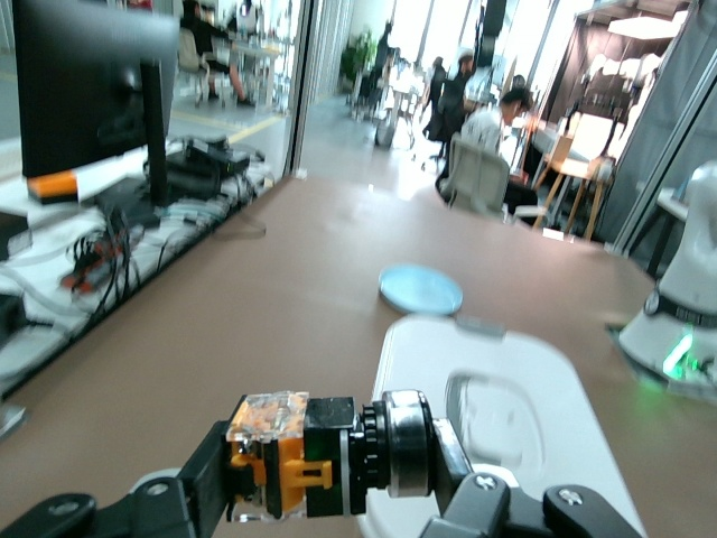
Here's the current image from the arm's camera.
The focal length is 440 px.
Let me know the depth of the switch near 292,454. 13.1 centimetres
Which sits further from the lens, the point at 566,309 or the point at 85,130? the point at 566,309
Assess if the point at 418,434 is at a larger distance from the camera than the point at 64,439. no
Measured from the camera, is the point at 374,522 farther than the point at 240,203? no
